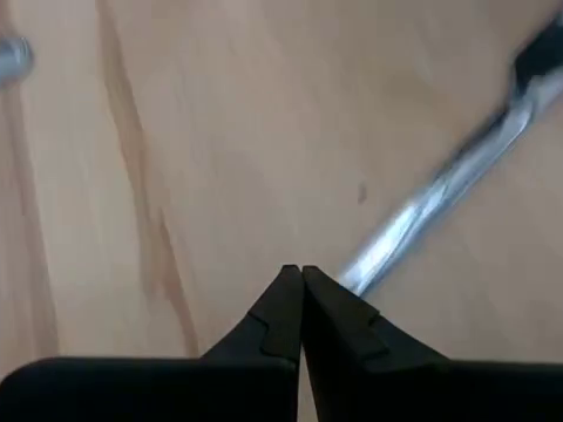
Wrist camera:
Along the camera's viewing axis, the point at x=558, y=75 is 139 millimeters out.
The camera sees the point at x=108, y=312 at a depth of 132 millimeters.
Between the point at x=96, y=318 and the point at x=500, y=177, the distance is 149 millimeters.
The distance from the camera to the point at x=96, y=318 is 132 millimeters.
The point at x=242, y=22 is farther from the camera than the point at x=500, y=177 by 29 millimeters.
